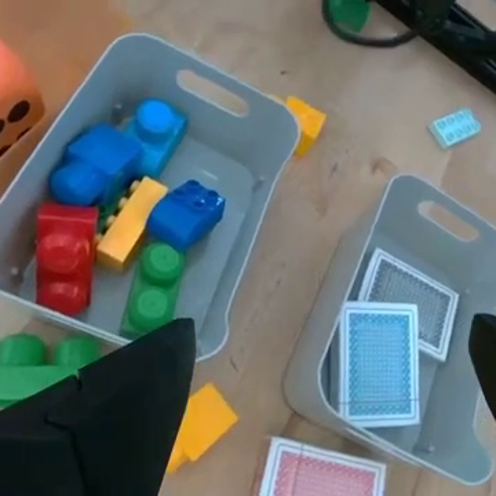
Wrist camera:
Does the end effector have to travel left to line up with the green brick at pixel (26, 364)? (yes/no)
Yes.
What is the forward (approach-axis) distance from the jaw tips to the green brick at pixel (26, 364)? Use centimetres. Just the number.
12.1
